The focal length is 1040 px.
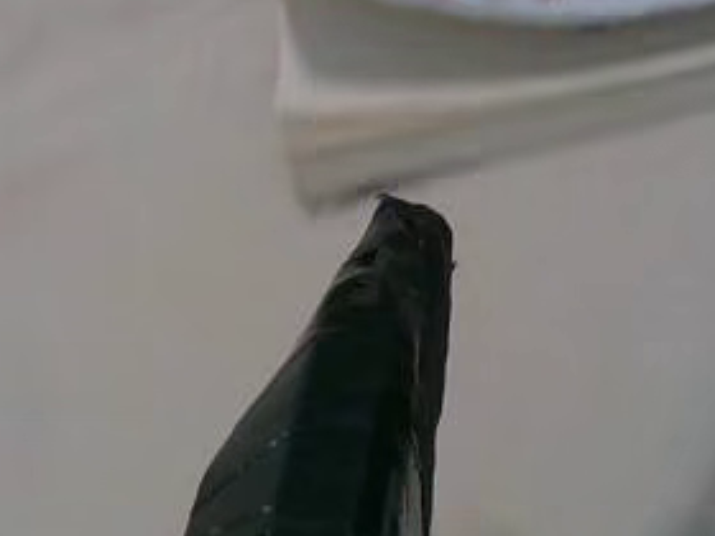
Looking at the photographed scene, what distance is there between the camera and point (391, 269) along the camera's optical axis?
0.09 m

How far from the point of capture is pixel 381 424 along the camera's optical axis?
0.07 metres

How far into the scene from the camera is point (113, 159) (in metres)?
0.35

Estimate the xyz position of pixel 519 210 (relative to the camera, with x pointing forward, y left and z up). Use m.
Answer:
(0.292, -0.046, 0.016)

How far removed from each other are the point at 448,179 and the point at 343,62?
0.05 m

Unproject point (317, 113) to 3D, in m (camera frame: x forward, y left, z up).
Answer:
(0.296, 0.011, 0.044)

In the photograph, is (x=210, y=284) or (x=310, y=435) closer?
(x=310, y=435)

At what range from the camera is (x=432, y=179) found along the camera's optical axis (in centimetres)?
30.6

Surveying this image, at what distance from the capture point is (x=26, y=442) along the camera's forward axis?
303 mm

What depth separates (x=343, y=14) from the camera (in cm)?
31.7

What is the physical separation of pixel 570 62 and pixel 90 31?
7.45 inches

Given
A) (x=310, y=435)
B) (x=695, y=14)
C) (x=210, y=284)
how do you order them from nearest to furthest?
1. (x=310, y=435)
2. (x=695, y=14)
3. (x=210, y=284)

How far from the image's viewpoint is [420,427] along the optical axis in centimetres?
8.1

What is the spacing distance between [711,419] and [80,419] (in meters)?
0.17

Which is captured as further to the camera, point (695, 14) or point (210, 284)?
point (210, 284)

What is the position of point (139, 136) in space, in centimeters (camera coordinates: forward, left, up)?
(35.2, 7.1, 4.4)

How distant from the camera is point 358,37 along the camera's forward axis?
1.016ft

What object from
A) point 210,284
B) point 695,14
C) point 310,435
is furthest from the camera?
point 210,284

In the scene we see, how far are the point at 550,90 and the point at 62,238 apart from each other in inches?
6.25

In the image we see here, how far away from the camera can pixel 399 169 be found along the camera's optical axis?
0.30 meters

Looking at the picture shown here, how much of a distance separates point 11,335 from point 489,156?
149 mm
